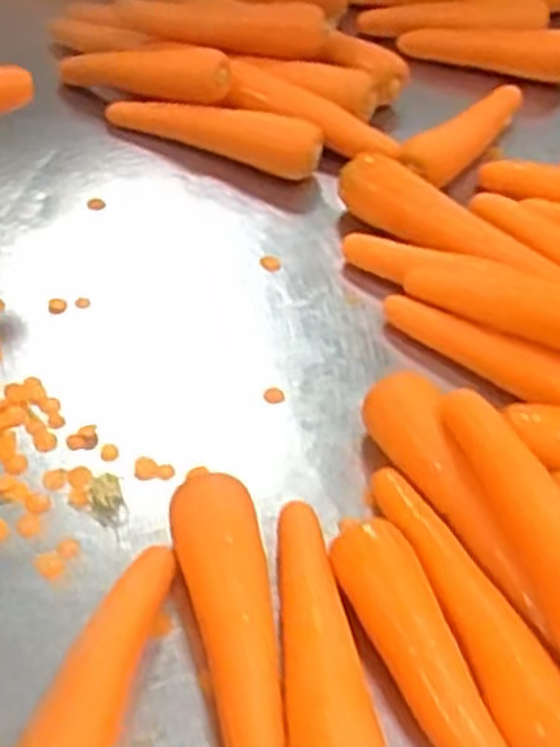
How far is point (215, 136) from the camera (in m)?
0.79
